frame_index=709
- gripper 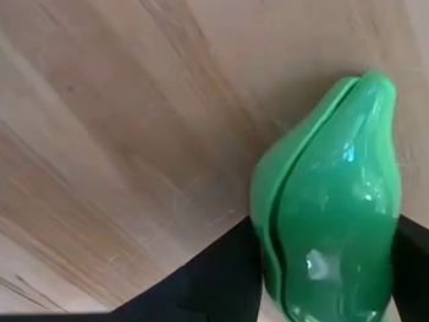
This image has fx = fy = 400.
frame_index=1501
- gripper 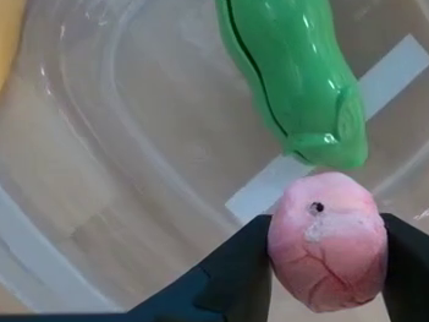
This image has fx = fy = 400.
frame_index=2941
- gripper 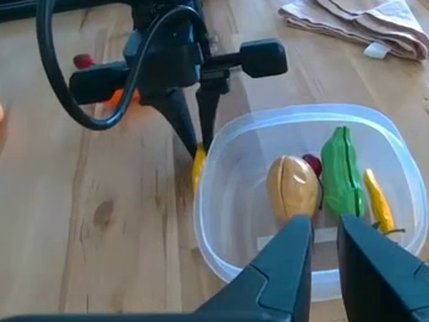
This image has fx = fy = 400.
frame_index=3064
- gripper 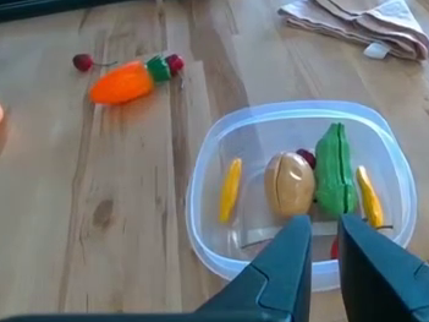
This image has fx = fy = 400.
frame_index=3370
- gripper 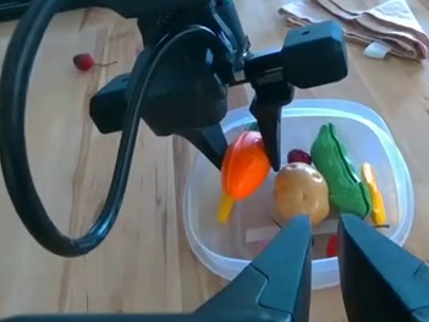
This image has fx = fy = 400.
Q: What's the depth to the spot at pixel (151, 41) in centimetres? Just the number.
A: 23.5
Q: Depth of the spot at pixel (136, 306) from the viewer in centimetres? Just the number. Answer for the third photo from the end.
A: 32.1
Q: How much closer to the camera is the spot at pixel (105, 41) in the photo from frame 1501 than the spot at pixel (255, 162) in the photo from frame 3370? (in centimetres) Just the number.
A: 18.4
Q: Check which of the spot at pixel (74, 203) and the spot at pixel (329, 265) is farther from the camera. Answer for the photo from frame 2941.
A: spot at pixel (74, 203)
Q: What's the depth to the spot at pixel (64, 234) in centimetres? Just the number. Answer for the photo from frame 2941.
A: 38.7
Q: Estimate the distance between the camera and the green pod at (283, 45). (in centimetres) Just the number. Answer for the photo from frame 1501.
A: 10.4
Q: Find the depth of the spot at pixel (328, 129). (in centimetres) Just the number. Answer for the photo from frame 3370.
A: 34.0
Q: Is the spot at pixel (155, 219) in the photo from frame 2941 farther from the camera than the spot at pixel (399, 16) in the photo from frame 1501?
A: Yes.
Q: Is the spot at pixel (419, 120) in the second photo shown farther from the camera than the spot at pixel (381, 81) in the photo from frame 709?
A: Yes.
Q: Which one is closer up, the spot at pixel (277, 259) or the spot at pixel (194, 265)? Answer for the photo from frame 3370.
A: spot at pixel (277, 259)
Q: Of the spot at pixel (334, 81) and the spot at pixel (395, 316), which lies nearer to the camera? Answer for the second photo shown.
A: spot at pixel (395, 316)
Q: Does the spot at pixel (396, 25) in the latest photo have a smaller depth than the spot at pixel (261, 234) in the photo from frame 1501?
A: No.
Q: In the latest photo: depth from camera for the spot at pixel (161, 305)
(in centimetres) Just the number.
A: 31.7
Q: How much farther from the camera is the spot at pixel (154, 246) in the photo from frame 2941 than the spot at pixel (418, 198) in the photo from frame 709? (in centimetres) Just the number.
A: 25.4
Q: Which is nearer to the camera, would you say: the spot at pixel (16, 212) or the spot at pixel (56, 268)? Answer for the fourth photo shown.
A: spot at pixel (56, 268)
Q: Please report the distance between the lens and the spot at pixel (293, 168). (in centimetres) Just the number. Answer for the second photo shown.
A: 14.1
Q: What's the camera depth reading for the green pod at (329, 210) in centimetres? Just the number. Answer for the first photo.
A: 7.9
